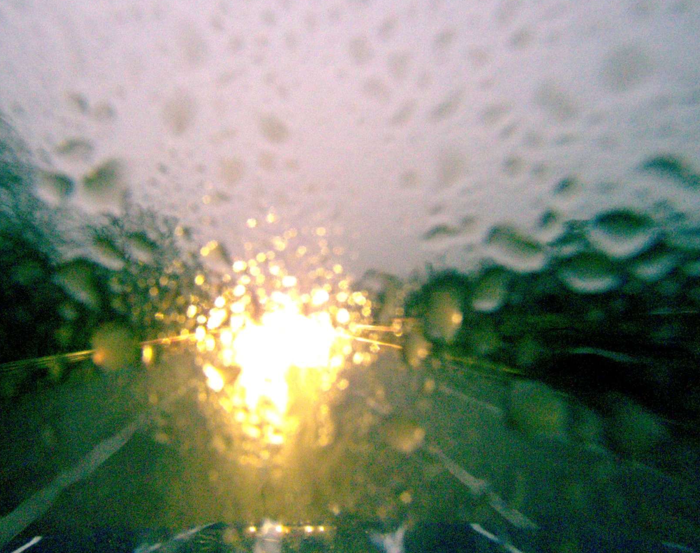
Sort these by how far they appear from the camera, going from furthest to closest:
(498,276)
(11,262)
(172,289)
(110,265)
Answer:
(498,276)
(172,289)
(110,265)
(11,262)

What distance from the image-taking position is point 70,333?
17.3 m

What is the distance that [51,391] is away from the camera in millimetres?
8674

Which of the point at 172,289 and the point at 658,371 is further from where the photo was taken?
the point at 172,289

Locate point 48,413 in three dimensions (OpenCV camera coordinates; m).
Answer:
(-5.81, 2.60, 6.42)

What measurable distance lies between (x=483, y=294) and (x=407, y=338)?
65137 mm

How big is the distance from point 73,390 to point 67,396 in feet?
3.51

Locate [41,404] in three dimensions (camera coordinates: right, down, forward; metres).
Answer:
(-6.51, 2.66, 7.03)

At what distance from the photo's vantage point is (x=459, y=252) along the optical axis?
287cm

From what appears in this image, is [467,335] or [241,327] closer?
[467,335]

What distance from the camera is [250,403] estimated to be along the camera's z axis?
7449 mm

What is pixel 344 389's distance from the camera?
29.5 feet

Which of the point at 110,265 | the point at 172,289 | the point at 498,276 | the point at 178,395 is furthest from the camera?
the point at 498,276

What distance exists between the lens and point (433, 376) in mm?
10806

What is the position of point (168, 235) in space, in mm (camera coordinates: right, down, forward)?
(-32853, -7541, 67677)

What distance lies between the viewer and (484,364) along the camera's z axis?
12513 millimetres

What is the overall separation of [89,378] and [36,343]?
5.82 m

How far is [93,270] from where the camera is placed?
163ft

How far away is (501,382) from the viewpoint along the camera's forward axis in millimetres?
9866

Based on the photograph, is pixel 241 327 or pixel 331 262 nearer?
pixel 331 262

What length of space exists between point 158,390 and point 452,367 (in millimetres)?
8613

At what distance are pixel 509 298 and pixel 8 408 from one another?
82033 millimetres

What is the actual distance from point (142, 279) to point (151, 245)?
25.6ft
